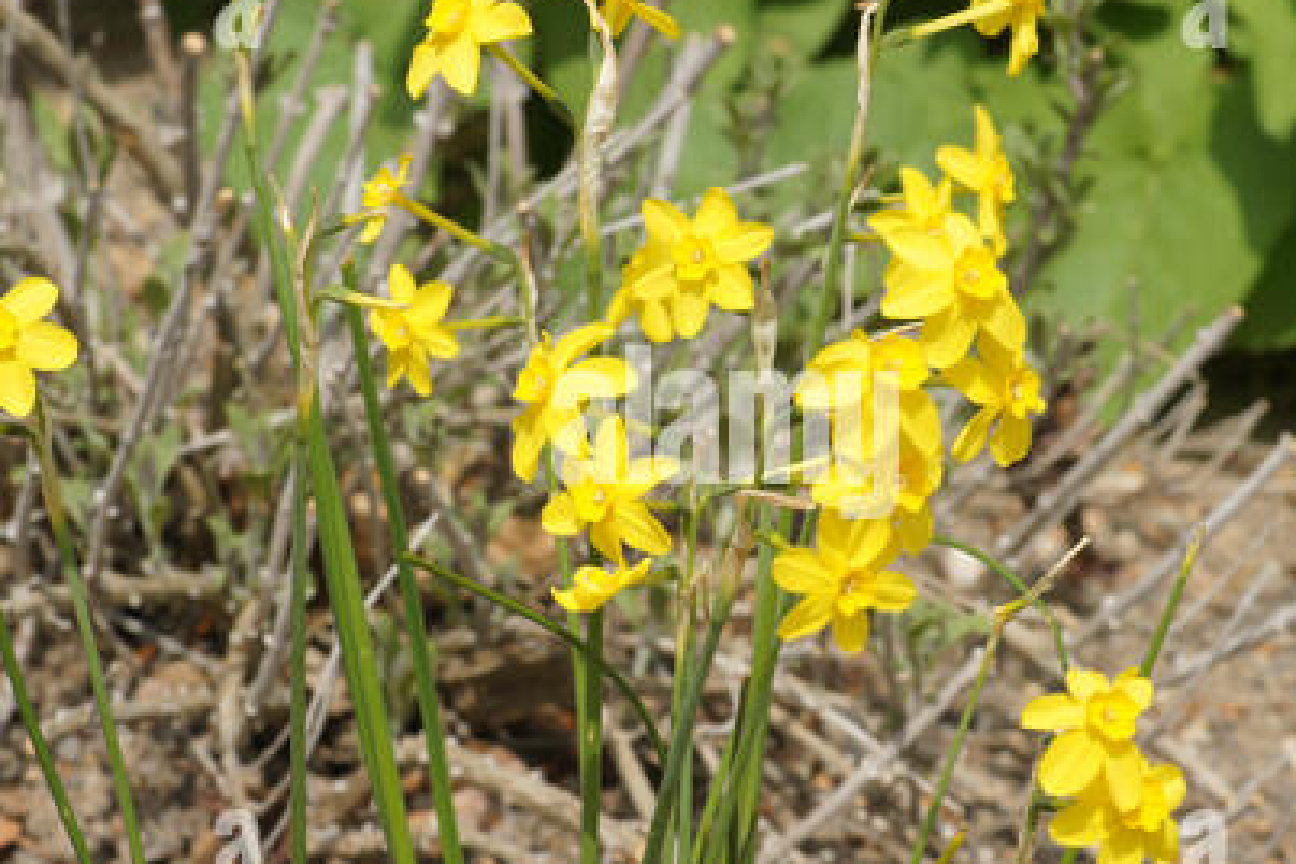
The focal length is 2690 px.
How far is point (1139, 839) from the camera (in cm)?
47.8
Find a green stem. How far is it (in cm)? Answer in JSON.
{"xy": [333, 523], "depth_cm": 50.4}
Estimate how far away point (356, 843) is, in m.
0.693
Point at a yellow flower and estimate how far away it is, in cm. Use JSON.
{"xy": [562, 394], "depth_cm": 45.0}
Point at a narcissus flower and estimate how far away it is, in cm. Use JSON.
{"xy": [691, 265], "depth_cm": 45.5}
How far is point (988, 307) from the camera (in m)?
0.448
